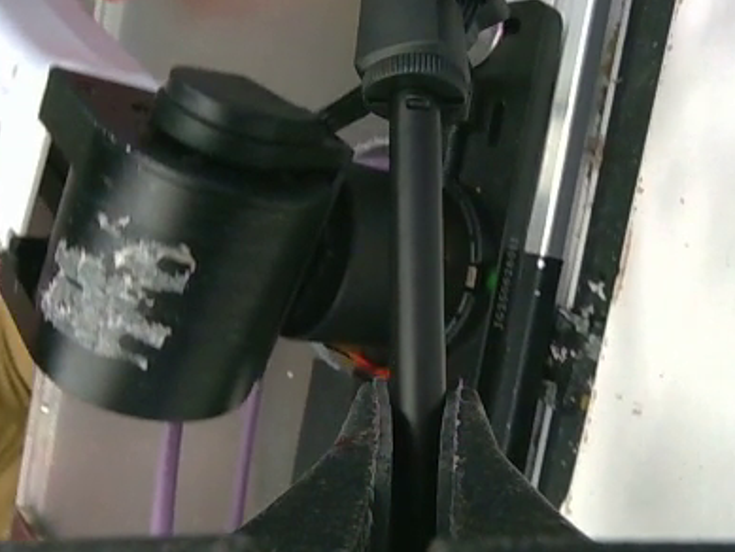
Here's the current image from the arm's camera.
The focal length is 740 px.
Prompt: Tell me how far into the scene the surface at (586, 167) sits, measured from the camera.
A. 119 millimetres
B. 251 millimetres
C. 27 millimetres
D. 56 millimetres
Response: B

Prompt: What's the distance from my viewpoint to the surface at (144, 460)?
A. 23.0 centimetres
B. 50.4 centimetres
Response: B

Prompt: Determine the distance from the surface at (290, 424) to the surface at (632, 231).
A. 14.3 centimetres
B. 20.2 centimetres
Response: B

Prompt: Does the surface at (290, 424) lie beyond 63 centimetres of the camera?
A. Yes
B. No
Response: B

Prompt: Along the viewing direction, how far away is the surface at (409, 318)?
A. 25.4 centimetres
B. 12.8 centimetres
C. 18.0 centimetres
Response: B

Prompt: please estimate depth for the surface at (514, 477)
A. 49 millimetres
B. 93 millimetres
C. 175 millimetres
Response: B

